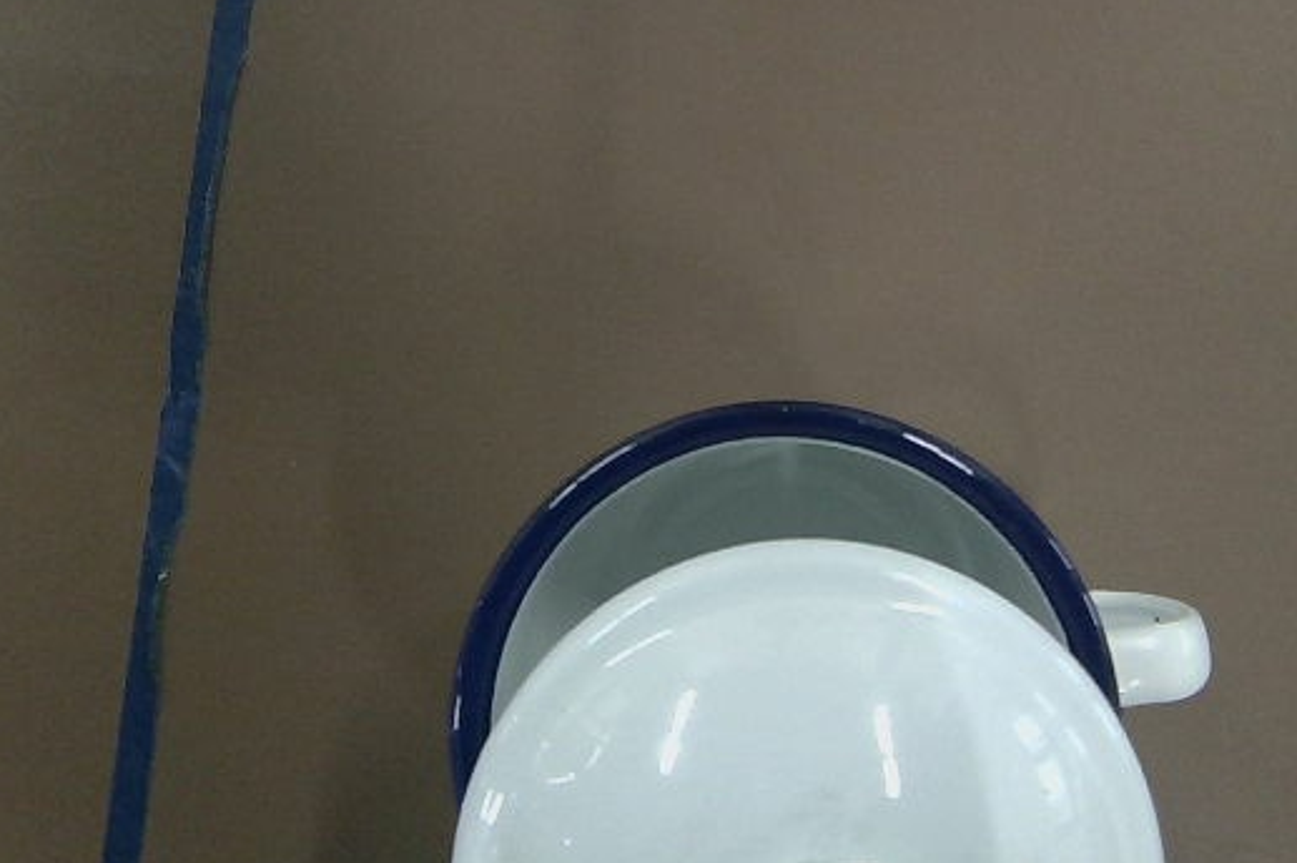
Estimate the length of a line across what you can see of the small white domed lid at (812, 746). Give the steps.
True size: about 9.2 cm
Opposite edges: (487, 746), (1130, 746)
Apparent size = 1130 - 487 = 643 px
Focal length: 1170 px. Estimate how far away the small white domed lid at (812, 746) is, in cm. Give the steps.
Distance = focal length * true size / apparent size = 1170 * 9.2 / 643 = 16.7 cm
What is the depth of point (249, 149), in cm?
30.0
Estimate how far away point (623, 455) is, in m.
0.20
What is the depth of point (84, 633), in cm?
29.6
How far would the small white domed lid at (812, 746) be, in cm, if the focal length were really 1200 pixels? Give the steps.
Distance = focal length * true size / apparent size = 1200 * 9.2 / 643 = 17.2 cm
